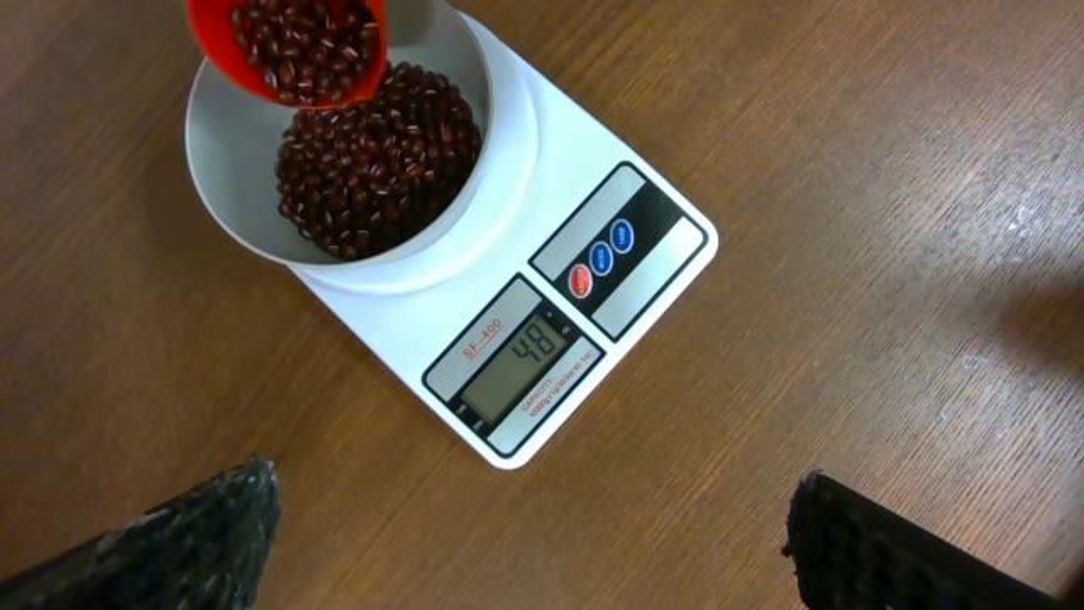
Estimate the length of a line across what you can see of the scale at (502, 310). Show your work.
Physical size ≈ 15.1 cm
Edge pixels: (374, 353), (587, 114)
Size in the image = sqrt((587 - 374)^2 + (353 - 114)^2) = 320 px
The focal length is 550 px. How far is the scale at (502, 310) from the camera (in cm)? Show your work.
Depth = focal length * physical size / size in the image = 550 * 15.1 / 320 = 26.0 cm
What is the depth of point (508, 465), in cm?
25.1
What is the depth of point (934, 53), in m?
0.279
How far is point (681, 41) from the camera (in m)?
0.290
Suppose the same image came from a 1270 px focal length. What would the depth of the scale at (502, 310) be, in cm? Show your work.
Depth = focal length * physical size / size in the image = 1270 * 15.1 / 320 = 59.9 cm
